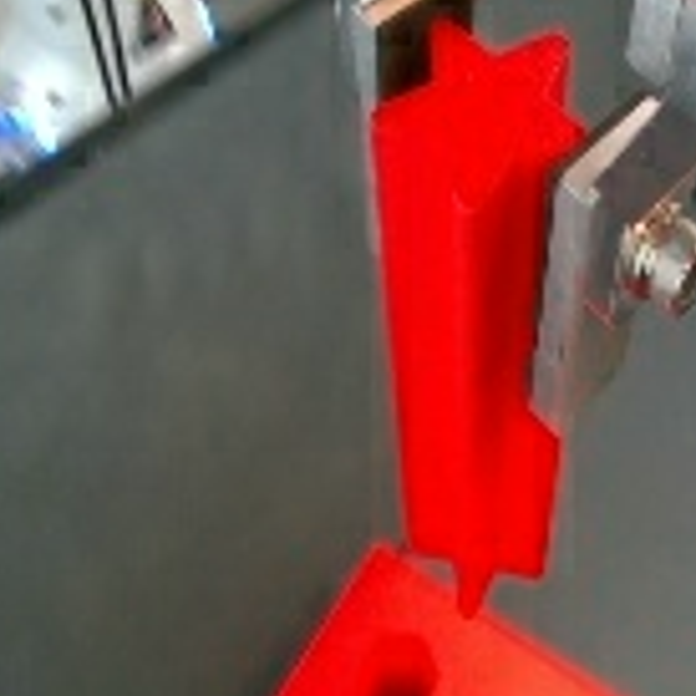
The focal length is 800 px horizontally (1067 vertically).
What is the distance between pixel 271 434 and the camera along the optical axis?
40.8 cm

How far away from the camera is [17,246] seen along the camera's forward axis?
36.5cm

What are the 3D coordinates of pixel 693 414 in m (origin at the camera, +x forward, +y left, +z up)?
(0.476, -0.215, -0.030)

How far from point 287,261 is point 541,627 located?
19.6 cm

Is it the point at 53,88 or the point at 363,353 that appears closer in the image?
the point at 363,353

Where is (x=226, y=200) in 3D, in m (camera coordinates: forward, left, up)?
(0.413, 0.059, 0.054)

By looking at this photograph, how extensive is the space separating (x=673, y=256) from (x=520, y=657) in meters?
0.26

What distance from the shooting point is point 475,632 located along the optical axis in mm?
349

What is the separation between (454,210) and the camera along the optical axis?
119mm

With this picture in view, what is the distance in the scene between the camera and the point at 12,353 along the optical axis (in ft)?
1.17

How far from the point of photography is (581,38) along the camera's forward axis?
1.796 feet

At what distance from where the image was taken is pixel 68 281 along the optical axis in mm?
373

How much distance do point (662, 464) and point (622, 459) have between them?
24 mm

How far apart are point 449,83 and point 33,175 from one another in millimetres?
289

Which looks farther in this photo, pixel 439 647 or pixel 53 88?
pixel 53 88

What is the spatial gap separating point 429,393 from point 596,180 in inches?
1.84

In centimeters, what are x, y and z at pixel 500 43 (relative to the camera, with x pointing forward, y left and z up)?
(51.2, -9.8, 14.4)

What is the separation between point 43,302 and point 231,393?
89mm

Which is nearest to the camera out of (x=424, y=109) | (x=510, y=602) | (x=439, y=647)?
(x=424, y=109)

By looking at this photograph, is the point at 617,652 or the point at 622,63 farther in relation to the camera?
the point at 622,63

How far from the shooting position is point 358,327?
1.442 feet

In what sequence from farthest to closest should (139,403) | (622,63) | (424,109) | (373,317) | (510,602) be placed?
(622,63)
(373,317)
(510,602)
(139,403)
(424,109)

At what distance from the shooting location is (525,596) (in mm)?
415
